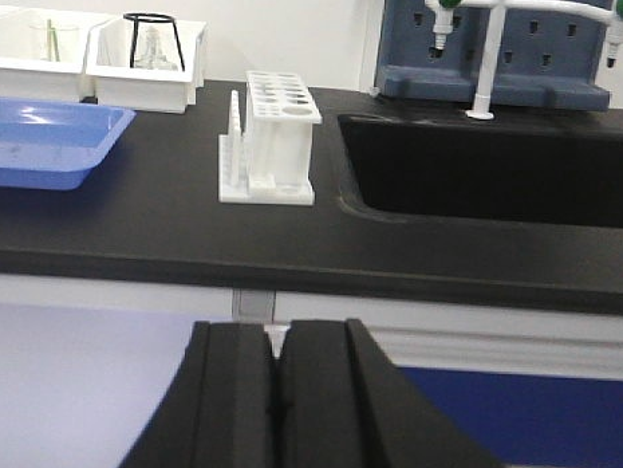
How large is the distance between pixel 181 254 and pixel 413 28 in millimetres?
782

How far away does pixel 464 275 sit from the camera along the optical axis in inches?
23.16

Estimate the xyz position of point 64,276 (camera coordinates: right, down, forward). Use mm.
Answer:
(-214, 37, 570)

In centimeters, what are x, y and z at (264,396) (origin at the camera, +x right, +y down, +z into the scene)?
(-0.7, 2.4, 10.0)

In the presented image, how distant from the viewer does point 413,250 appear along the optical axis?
626 millimetres

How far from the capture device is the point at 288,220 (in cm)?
65.8

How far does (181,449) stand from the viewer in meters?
0.087

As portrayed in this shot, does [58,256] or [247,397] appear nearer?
[247,397]

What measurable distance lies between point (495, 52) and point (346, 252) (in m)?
0.624

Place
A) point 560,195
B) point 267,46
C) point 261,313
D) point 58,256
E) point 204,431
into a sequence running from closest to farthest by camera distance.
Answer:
point 204,431 → point 58,256 → point 261,313 → point 560,195 → point 267,46

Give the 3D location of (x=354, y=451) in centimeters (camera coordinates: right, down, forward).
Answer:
(0.6, 2.9, 9.1)

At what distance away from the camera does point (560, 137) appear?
1078 mm

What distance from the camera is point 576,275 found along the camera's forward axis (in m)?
0.610

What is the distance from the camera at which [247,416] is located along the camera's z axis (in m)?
0.095

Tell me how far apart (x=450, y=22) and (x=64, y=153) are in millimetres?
544

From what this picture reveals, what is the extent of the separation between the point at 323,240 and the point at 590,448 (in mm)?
335

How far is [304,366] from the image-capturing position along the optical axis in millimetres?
109

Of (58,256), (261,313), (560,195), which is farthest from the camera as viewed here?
(560,195)

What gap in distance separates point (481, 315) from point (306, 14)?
0.775m

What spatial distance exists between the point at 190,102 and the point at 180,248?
495mm

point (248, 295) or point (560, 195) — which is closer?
point (248, 295)

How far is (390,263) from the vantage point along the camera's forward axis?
0.596m

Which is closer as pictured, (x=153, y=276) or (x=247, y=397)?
(x=247, y=397)
